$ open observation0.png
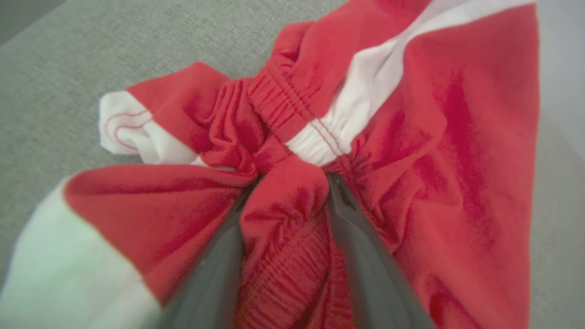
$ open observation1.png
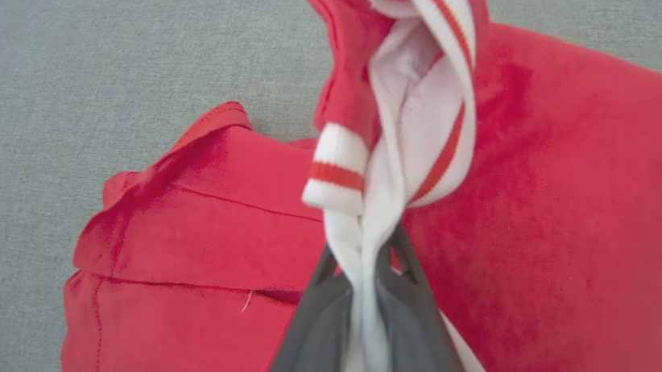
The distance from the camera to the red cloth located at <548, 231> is 6.0 inches.
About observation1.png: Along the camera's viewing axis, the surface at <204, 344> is 6.9 inches out.
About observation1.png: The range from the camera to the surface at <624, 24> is 7.6 inches.
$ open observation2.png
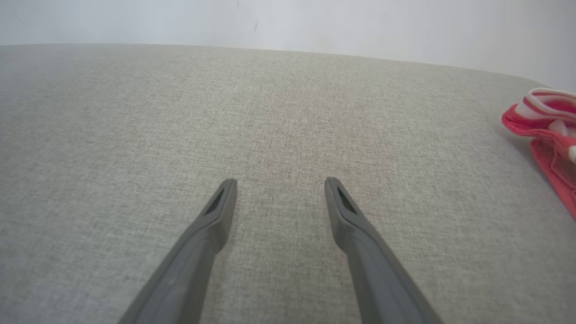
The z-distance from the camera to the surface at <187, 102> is 6.5 inches.
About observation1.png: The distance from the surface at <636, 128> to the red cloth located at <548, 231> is 2.5 inches.
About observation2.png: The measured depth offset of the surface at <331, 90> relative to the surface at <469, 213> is 3.0 inches.
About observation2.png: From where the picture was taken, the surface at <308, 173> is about 4.9 inches away.
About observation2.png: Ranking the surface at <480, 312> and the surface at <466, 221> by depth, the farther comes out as the surface at <466, 221>.
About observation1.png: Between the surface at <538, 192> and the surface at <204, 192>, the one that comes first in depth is the surface at <538, 192>.
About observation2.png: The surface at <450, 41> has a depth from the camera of 15.7 inches.
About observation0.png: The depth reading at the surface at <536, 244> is 5.2 inches.
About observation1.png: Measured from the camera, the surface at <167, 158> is 7.8 inches away.
